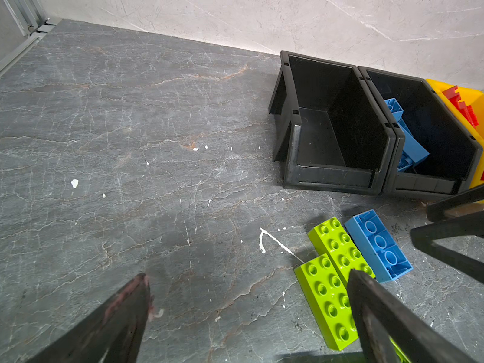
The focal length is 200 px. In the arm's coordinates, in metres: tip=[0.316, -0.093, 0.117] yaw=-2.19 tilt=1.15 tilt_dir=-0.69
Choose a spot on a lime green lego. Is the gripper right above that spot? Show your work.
Lime green lego: pixel (325, 291)
Where the gripper would land: (229, 316)
Error right in the image ≈ 0.082 m
Error up in the image ≈ 0.016 m
Image right, in the arm's axes = (cos(yaw), sin(yaw)) = (cos(-2.19), sin(-2.19)) = (-0.580, -0.814)
Image up, in the arm's axes = (-sin(yaw), cos(yaw)) = (0.814, -0.580)
Move = error right × image right + error up × image up = 0.082 × (-0.580, -0.814) + 0.016 × (0.814, -0.580) = (-0.035, -0.076) m
Goal = tip + move = (0.316, -0.093) + (-0.035, -0.076) = (0.281, -0.169) m
Length of the move = √((-0.035)² + (-0.076)²) = 0.084 m
Lined up (within 0.02 m)? 0.084 ≥ 0.02, so no
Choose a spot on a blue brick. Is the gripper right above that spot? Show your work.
Blue brick: pixel (385, 259)
Where the gripper would land: (229, 316)
Error right in the image ≈ 0.155 m
Error up in the image ≈ 0.045 m
Image right, in the arm's axes = (cos(yaw), sin(yaw)) = (cos(-2.19), sin(-2.19)) = (-0.580, -0.814)
Image up, in the arm's axes = (-sin(yaw), cos(yaw)) = (0.814, -0.580)
Move = error right × image right + error up × image up = 0.155 × (-0.580, -0.814) + 0.045 × (0.814, -0.580) = (-0.053, -0.152) m
Goal = tip + move = (0.316, -0.093) + (-0.053, -0.152) = (0.263, -0.245) m
Length of the move = √((-0.053)² + (-0.152)²) = 0.161 m
Lined up (within 0.02 m)? 0.161 ≥ 0.02, so no
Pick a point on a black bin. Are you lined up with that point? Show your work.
Black bin: pixel (335, 134)
Where the gripper would land: (229, 316)
Error right in the image ≈ 0.155 m
Error up in the image ≈ 0.231 m
Image right, in the arm's axes = (cos(yaw), sin(yaw)) = (cos(-2.19), sin(-2.19)) = (-0.580, -0.814)
Image up, in the arm's axes = (-sin(yaw), cos(yaw)) = (0.814, -0.580)
Move = error right × image right + error up × image up = 0.155 × (-0.580, -0.814) + 0.231 × (0.814, -0.580) = (0.098, -0.260) m
Goal = tip + move = (0.316, -0.093) + (0.098, -0.260) = (0.414, -0.353) m
Length of the move = √(0.098² + (-0.260)²) = 0.278 m
Lined up (within 0.02 m)? 0.278 ≥ 0.02, so no
